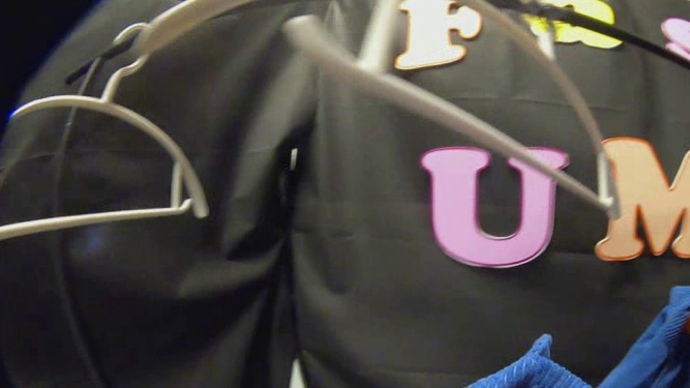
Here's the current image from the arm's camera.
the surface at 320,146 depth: 856 millimetres
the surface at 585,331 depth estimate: 479 millimetres
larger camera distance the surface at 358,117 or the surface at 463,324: The surface at 358,117
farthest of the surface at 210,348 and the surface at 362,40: The surface at 362,40
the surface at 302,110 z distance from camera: 867 millimetres
